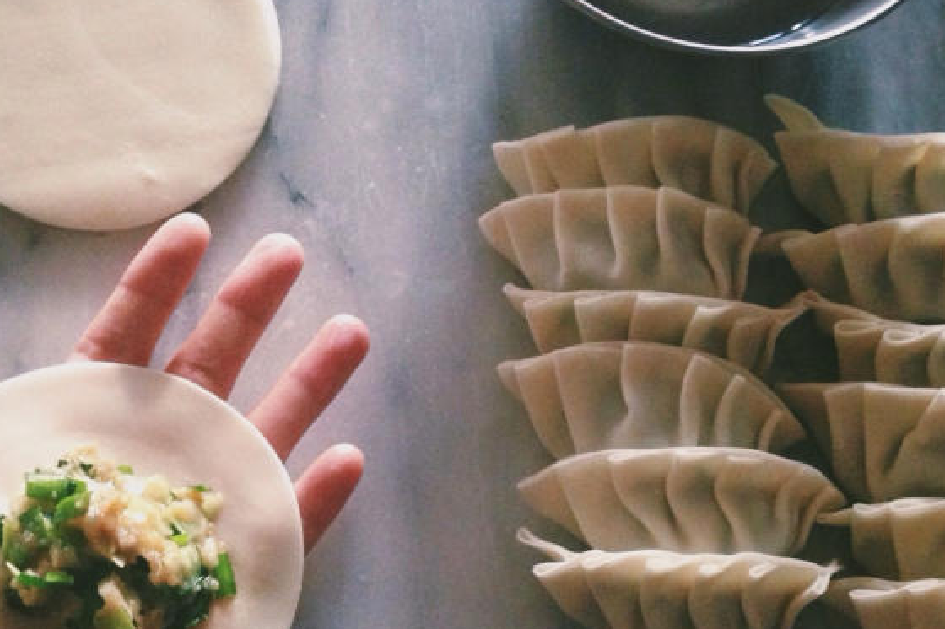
At its longest, the pleated dumpling at (684,498) measures roughly 77 millimeters.
The distance between the lens and the pleated dumpling at (684,498) is 451 millimeters.
From where the picture was taken, the dumpling filling is about 401 millimeters away.
